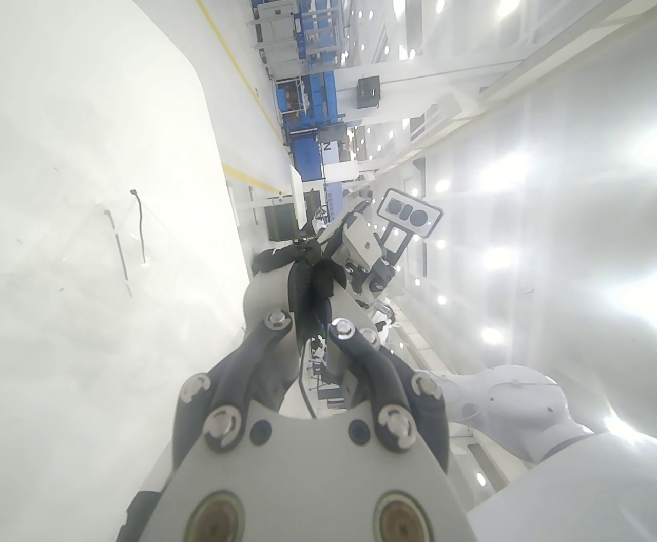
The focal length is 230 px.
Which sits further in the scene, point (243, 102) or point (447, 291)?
point (447, 291)

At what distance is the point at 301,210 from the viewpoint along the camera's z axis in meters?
2.396

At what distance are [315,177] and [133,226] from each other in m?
6.348

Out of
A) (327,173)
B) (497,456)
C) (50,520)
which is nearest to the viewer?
(50,520)

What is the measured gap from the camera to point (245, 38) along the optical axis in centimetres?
343.3

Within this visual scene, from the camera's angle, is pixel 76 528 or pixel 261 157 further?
pixel 261 157

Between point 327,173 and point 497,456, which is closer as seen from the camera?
point 497,456

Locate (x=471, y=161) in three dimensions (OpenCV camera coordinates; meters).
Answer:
(3.127, -2.159, 4.589)

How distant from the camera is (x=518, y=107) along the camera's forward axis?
382.6cm

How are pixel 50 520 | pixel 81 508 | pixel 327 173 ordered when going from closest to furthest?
pixel 50 520 → pixel 81 508 → pixel 327 173

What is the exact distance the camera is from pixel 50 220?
207 millimetres

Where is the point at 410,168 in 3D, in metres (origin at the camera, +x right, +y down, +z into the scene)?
(2.588, -2.770, 6.272)

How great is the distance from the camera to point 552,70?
336.9 cm

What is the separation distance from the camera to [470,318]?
15.866 feet

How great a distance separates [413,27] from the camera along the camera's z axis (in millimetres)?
4369

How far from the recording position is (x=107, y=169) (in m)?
0.267

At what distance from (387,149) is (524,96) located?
10.697 feet

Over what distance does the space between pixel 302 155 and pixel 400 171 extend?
9.383ft

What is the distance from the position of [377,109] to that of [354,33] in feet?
4.520

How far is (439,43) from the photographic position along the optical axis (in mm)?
4322

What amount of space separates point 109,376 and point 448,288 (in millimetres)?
6099

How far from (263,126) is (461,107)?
3756 millimetres

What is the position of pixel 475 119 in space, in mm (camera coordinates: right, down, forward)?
(3138, -2955, 4516)
